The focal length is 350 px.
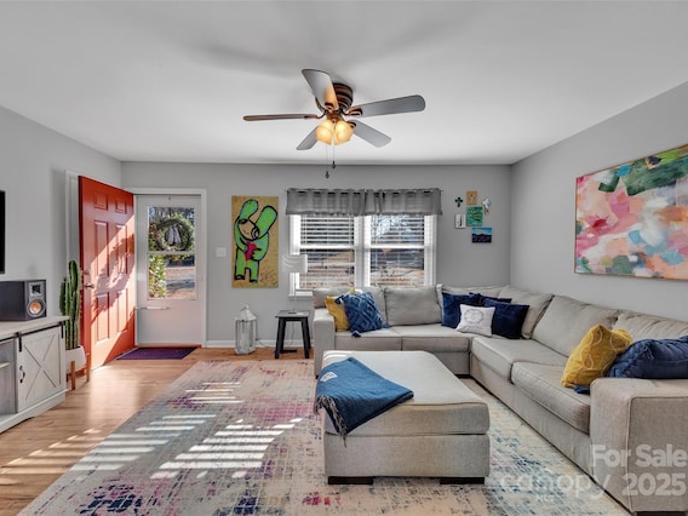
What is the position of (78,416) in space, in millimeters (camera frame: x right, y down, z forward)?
(-2054, 1219, 2570)

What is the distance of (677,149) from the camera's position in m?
2.47

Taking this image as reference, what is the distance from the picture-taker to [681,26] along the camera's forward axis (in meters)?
1.85

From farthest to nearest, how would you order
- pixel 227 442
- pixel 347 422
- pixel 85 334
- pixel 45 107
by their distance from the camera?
pixel 85 334
pixel 45 107
pixel 227 442
pixel 347 422

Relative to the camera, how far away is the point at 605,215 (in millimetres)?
3087

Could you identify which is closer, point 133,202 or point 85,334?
point 85,334

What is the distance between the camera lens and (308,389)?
3.12 metres

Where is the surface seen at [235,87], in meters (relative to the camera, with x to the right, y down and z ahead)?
(-0.76, -1.19, 2.38)

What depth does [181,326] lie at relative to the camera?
449cm

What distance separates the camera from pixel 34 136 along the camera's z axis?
2.95 metres

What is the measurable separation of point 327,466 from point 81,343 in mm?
2991

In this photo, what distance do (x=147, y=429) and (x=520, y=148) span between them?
4.40 m

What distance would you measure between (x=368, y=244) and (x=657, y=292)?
111 inches

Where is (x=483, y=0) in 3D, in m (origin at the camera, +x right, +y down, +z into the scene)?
(0.65, -1.20, 1.64)

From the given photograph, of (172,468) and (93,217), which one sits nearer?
(172,468)

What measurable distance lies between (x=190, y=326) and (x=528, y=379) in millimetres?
3885

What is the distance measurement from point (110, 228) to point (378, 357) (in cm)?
331

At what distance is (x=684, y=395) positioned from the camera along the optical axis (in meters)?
1.73

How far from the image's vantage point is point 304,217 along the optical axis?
4588 millimetres

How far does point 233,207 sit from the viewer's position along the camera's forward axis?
175 inches

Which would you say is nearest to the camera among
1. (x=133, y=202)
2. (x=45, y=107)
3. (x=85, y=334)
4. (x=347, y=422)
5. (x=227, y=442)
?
(x=347, y=422)

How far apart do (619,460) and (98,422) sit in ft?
10.7
